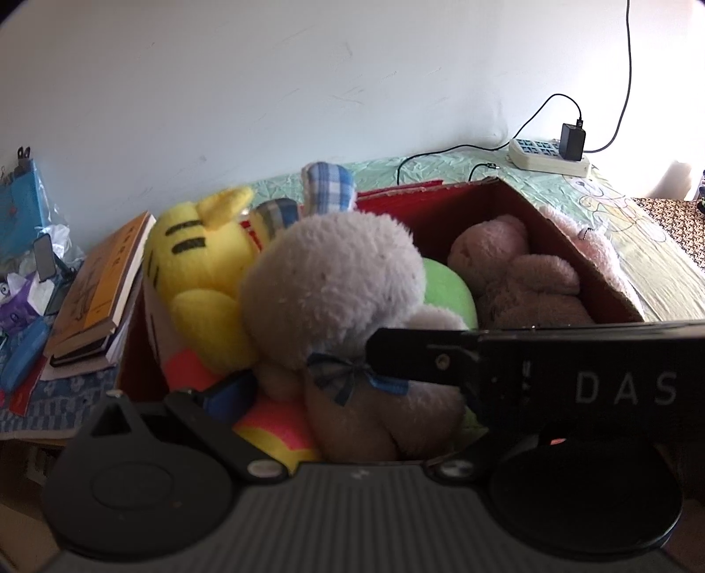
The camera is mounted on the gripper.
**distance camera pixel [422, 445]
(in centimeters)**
12 cm

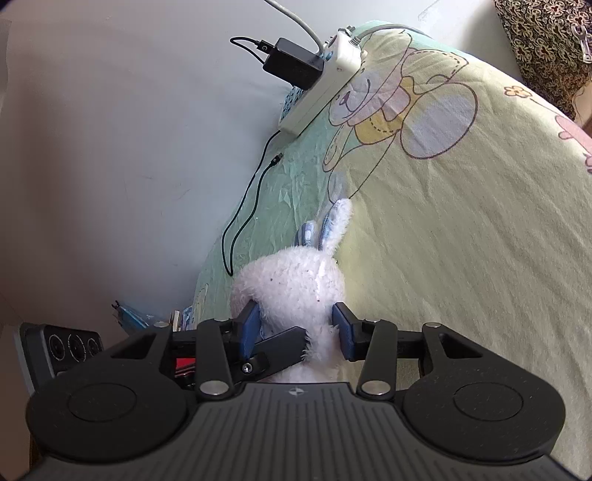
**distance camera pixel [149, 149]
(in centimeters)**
50 cm

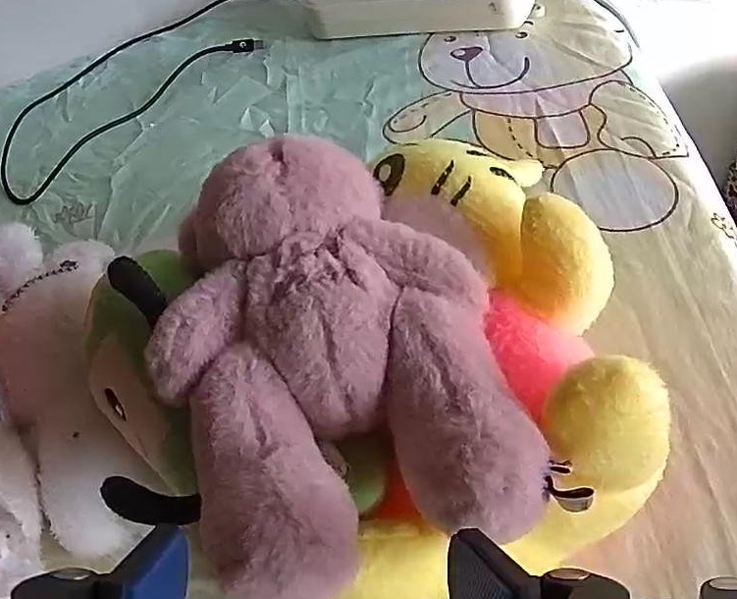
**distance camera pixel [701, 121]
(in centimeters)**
70 cm

